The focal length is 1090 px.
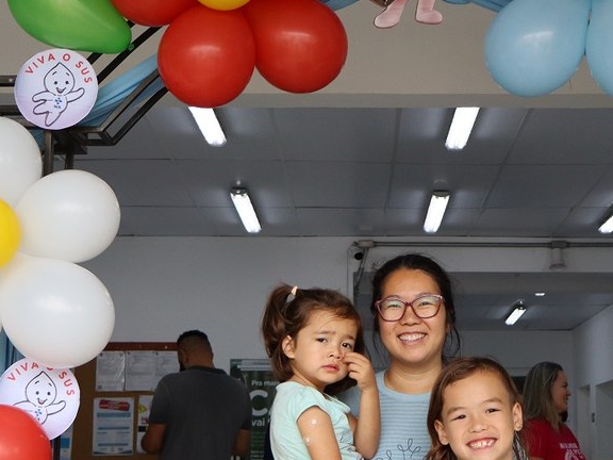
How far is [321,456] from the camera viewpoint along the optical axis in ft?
7.68

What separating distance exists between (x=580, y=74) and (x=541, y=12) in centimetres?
192

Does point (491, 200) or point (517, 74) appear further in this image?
point (491, 200)

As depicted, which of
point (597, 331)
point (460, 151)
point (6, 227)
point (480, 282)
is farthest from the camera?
point (597, 331)

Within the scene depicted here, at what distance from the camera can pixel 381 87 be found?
4449 millimetres

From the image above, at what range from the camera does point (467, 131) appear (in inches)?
242

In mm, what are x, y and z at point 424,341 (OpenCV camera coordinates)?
(258, 244, 2381)

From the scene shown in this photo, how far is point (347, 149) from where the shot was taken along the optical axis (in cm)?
674

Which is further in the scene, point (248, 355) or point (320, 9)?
point (248, 355)

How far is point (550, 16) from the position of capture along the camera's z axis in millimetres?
2514

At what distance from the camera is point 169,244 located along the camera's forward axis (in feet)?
31.0

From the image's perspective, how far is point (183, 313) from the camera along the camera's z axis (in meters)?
9.30

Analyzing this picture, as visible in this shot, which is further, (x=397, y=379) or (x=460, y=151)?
(x=460, y=151)

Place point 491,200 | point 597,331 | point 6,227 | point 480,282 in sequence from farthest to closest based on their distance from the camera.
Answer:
point 597,331 → point 480,282 → point 491,200 → point 6,227

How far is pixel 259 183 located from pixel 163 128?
137 centimetres

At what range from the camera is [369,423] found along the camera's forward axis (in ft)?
7.90

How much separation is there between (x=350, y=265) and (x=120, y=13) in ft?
21.3

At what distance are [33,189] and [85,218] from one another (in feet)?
0.50

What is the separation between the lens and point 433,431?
2.30 meters

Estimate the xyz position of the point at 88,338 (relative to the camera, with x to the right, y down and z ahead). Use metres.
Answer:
(-0.48, 0.24, 2.45)

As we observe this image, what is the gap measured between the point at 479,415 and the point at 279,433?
51 centimetres

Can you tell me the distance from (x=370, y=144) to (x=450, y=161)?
61cm

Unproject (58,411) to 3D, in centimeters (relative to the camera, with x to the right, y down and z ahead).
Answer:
(-57, 42, 254)
